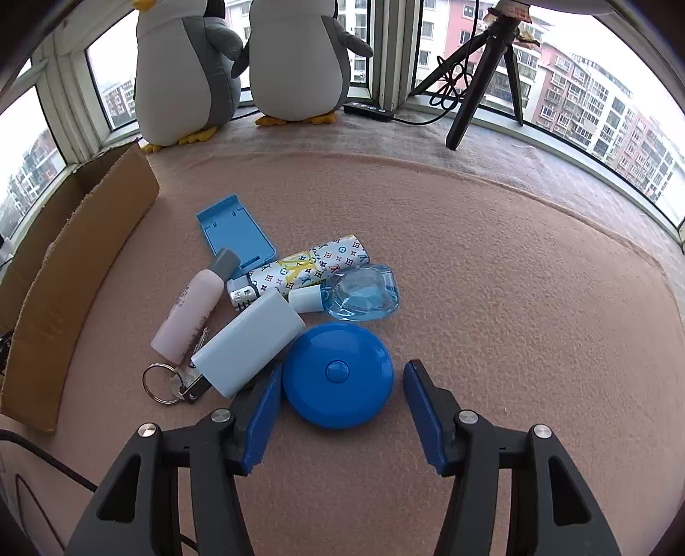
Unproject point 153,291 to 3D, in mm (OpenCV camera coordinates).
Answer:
(-131, -4, 147)

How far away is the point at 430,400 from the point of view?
85 millimetres

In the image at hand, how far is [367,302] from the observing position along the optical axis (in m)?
0.127

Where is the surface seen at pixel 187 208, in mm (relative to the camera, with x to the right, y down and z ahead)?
(-134, -76, 190)

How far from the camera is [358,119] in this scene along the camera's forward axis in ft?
0.912

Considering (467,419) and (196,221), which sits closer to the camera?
(467,419)

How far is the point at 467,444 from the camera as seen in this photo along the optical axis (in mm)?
65

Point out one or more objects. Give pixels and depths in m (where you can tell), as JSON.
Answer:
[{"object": "patterned tube", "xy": [312, 265], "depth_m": 0.143}, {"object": "blue phone stand", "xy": [233, 233], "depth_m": 0.166}, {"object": "pink bottle", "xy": [188, 314], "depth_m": 0.120}, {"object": "white charger", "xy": [246, 342], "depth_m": 0.096}, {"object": "round blue tape measure", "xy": [338, 374], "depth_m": 0.105}, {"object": "key ring", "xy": [165, 382]}]

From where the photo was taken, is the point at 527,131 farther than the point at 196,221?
Yes

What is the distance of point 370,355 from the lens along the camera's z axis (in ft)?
0.357

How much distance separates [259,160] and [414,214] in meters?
0.158

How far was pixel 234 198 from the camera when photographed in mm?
183

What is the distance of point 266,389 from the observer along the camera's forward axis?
0.092 metres

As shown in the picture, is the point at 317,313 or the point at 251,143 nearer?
the point at 317,313

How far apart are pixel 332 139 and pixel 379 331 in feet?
0.720

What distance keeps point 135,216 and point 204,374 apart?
193mm

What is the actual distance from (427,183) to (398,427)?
0.611 ft

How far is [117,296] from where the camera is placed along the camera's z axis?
0.145 metres
